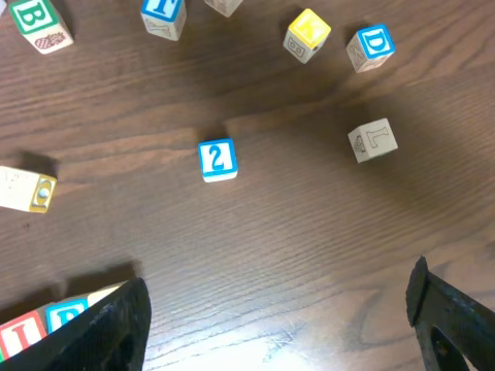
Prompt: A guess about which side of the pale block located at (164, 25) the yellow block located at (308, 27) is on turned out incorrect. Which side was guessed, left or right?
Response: left

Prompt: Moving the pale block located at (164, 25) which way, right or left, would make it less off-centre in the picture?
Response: right

